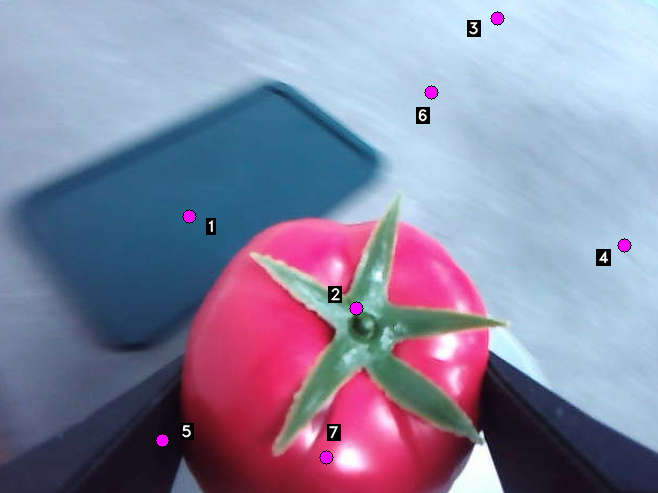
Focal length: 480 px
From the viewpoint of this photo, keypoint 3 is 65.3 cm away.
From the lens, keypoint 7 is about 9.7 cm away.
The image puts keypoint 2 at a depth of 10.9 cm.
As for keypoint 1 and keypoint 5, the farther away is keypoint 1.
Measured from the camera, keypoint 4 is 43.3 cm away.
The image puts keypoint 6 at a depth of 53.2 cm.
